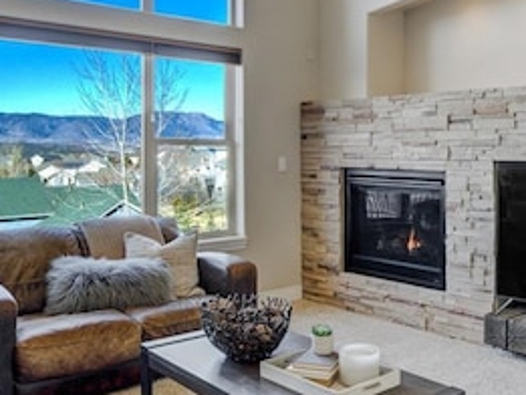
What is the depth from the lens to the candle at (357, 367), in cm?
223.2
